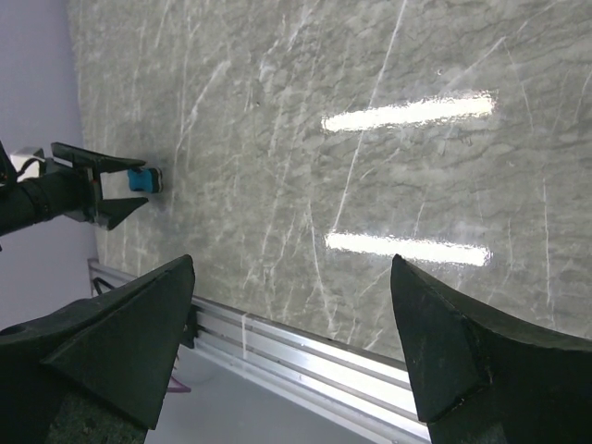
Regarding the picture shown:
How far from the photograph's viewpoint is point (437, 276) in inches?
11.87

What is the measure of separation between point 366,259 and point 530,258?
13.4 cm

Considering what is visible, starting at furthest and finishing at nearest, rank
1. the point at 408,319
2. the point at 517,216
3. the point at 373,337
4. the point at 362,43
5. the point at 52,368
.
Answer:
1. the point at 373,337
2. the point at 362,43
3. the point at 517,216
4. the point at 408,319
5. the point at 52,368

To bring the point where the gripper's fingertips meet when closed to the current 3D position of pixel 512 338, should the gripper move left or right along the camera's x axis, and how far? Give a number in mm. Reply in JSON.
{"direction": "right", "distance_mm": 45}

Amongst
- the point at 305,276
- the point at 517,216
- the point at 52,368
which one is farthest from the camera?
the point at 305,276

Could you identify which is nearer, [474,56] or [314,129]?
[474,56]

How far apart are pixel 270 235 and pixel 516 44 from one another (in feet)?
0.950

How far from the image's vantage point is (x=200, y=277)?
0.526 metres

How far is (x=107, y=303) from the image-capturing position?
0.093 metres

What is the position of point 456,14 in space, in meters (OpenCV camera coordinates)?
(0.113, -0.152, 0.265)

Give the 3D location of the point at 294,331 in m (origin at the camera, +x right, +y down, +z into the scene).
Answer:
(-0.010, 0.129, 0.419)

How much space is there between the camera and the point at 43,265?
0.732 metres

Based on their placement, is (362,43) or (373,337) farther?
(373,337)

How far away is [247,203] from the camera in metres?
0.440

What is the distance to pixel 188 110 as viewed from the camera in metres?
0.489

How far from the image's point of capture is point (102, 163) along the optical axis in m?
0.484

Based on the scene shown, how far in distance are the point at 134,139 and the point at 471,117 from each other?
52.2cm

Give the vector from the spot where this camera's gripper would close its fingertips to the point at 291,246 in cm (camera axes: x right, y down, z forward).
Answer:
(-0.8, 1.1, 25.3)

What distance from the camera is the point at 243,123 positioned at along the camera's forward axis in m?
0.424

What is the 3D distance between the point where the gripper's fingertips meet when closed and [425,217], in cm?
18.7

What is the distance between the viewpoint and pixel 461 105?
0.272 m

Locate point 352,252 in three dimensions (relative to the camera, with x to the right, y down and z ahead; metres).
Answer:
(0.048, 0.031, 0.353)

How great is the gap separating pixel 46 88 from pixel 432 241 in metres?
0.782

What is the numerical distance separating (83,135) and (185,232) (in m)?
0.378

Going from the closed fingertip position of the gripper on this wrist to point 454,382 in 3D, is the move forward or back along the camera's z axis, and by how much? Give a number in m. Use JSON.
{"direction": "back", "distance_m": 0.065}

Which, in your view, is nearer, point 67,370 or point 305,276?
point 67,370

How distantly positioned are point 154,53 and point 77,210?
0.819 ft
